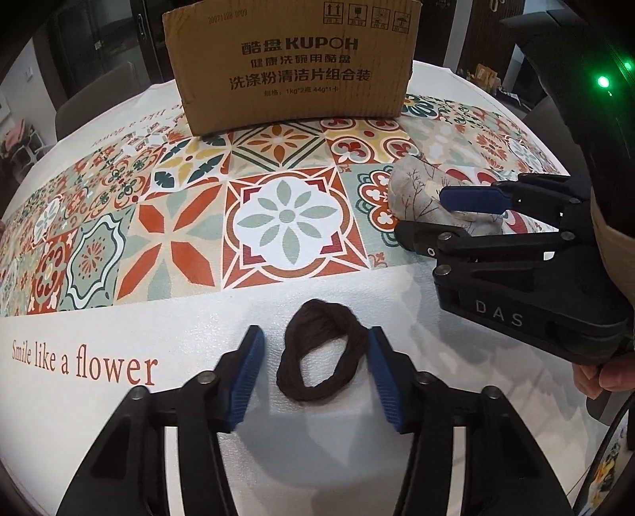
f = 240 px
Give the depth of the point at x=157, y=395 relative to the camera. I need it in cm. 6.8 cm
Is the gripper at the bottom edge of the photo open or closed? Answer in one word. open
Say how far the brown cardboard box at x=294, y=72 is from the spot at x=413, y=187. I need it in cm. 15.3 cm
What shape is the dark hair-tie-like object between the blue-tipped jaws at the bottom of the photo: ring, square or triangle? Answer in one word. ring
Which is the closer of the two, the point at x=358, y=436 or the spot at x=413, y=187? the point at x=358, y=436
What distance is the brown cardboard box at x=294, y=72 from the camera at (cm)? 16.9 cm
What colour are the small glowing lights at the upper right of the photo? bright green
